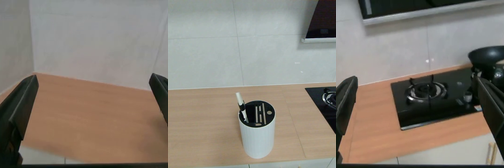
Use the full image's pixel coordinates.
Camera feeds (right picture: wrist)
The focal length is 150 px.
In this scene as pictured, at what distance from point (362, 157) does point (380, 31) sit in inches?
25.18

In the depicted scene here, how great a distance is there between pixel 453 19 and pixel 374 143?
80.1 cm

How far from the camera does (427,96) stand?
2.466 feet

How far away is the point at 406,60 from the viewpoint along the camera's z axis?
96.0cm

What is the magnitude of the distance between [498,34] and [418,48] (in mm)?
555

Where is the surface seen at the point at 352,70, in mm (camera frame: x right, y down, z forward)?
(-410, -80, 886)

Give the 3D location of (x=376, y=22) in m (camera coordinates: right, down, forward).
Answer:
(-0.214, -0.306, 0.736)

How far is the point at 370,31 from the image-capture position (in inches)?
32.10

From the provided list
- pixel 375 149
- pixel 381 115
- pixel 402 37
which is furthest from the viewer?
pixel 402 37

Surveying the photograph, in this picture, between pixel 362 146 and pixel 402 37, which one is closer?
pixel 362 146

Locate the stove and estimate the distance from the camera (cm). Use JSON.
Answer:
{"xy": [443, 101], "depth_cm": 72.6}

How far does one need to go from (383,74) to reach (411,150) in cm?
56.4

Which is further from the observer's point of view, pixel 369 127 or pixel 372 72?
pixel 372 72

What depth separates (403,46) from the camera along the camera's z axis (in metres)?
0.912

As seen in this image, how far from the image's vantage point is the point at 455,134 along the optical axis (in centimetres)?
56.4

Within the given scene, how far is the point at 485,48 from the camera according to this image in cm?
95.3

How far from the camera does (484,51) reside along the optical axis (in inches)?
37.37

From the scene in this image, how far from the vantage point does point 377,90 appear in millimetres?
848
